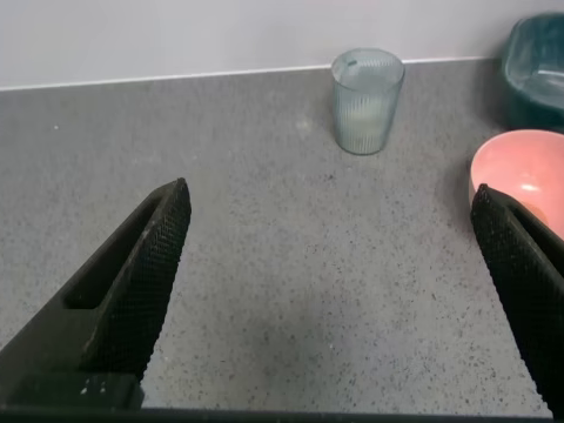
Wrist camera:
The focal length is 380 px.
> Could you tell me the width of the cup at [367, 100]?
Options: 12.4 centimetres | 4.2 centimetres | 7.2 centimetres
7.2 centimetres
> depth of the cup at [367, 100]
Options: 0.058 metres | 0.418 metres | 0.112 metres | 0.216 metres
0.418 metres
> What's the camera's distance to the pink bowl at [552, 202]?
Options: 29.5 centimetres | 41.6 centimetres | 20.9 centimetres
41.6 centimetres
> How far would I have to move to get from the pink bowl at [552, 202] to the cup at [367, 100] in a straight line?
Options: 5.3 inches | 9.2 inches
9.2 inches
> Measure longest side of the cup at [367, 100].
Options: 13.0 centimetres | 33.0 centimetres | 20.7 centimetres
13.0 centimetres
